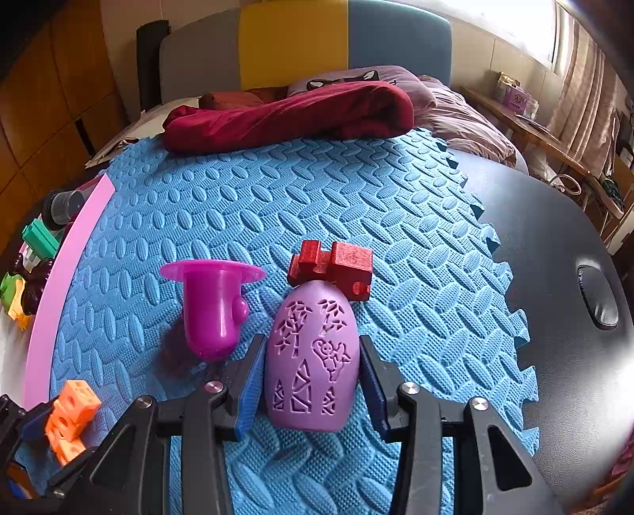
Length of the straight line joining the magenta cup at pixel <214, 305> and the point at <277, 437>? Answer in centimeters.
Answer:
roughly 7.3 centimeters
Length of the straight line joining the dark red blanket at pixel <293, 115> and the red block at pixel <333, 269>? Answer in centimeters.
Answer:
roughly 20.5 centimeters
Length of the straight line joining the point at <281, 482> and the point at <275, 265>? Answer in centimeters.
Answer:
roughly 13.0 centimeters
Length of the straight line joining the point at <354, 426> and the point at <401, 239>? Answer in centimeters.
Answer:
roughly 13.1 centimeters
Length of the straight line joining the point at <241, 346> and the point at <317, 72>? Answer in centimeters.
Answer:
roughly 86.5 centimeters
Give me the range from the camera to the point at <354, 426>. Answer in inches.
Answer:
roughly 4.1 inches
